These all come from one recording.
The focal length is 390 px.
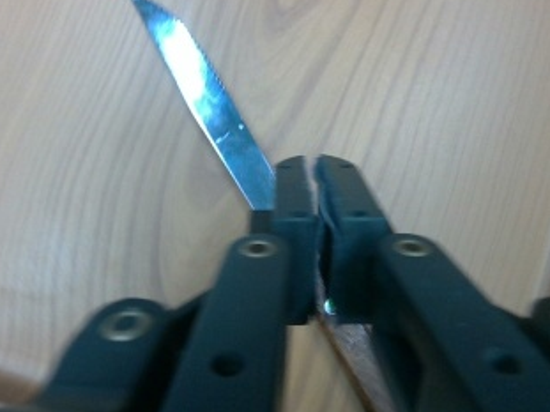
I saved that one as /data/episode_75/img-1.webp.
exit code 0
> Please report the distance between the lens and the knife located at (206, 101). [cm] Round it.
~15 cm.
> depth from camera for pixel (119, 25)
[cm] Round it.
~16 cm.
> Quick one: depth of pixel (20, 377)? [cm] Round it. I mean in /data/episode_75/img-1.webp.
~14 cm.
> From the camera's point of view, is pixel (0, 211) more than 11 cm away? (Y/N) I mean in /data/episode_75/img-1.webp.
Y.
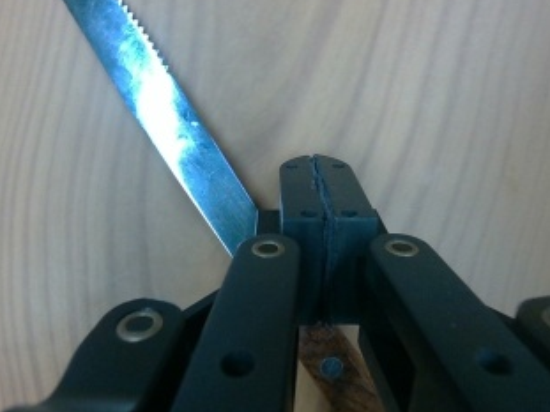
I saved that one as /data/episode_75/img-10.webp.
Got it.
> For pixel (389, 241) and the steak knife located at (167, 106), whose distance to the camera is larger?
The steak knife located at (167, 106).
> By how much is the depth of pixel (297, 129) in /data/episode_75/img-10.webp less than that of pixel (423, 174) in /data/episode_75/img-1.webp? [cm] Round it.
4 cm.
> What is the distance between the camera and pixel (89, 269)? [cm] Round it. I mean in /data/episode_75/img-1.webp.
~15 cm.
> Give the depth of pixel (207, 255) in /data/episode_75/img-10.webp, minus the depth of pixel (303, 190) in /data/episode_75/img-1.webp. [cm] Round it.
3 cm.
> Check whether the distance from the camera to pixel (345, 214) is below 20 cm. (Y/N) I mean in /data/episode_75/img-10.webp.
Y.
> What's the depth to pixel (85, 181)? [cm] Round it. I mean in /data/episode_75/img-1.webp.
~15 cm.
